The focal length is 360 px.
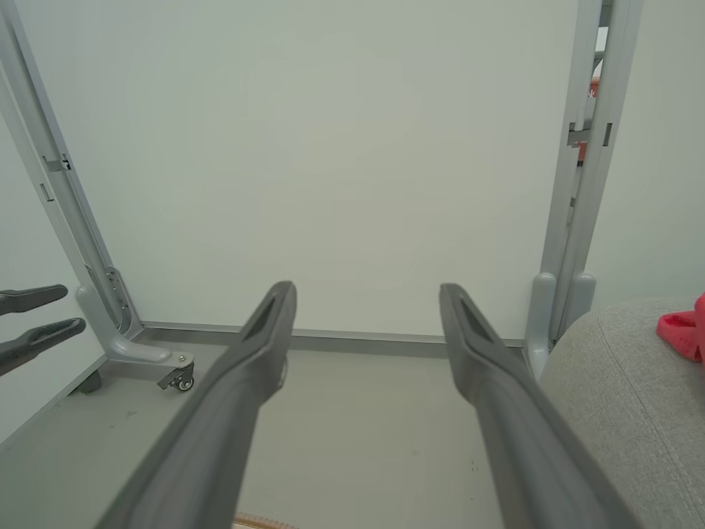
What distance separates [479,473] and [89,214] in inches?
35.44

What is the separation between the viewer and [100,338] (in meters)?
0.76

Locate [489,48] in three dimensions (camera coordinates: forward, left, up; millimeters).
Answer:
(507, -197, 310)

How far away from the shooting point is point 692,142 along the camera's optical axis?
0.50 m

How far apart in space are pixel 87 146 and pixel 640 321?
0.92 metres

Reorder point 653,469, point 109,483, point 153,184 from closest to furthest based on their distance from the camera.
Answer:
point 653,469, point 109,483, point 153,184

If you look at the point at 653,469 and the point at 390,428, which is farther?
the point at 390,428

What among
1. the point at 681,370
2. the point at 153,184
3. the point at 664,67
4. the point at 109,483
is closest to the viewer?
the point at 681,370

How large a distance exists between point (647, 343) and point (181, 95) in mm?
738

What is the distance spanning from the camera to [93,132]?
0.68m

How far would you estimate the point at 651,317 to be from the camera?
34.6 centimetres

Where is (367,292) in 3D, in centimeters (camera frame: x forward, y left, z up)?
(72.8, -3.2, -5.7)

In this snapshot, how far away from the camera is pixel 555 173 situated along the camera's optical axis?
1.845 ft

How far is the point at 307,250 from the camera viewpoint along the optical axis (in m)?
0.71

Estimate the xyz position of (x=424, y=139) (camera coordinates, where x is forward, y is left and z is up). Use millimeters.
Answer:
(578, -117, 202)

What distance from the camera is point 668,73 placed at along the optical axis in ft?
1.55

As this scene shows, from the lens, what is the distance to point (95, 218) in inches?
30.36

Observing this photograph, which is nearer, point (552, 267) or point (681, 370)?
point (681, 370)

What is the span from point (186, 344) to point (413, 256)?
2.001 ft

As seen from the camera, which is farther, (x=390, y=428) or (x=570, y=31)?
(x=390, y=428)

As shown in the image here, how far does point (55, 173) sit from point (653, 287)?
1132 millimetres

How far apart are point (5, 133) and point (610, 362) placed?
0.90m

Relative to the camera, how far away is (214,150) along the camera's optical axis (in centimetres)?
65.3
